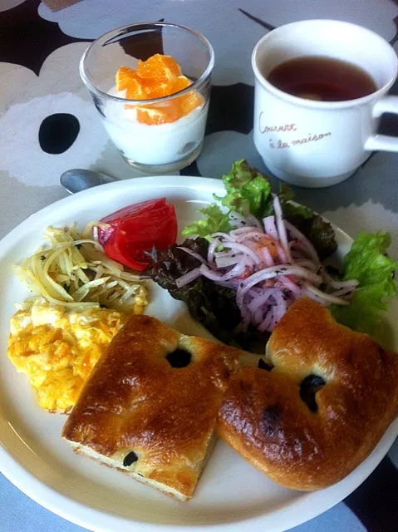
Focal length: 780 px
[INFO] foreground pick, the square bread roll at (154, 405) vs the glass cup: The square bread roll.
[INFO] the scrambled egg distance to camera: 46.8 centimetres.
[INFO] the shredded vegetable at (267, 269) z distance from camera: 47.4 centimetres.
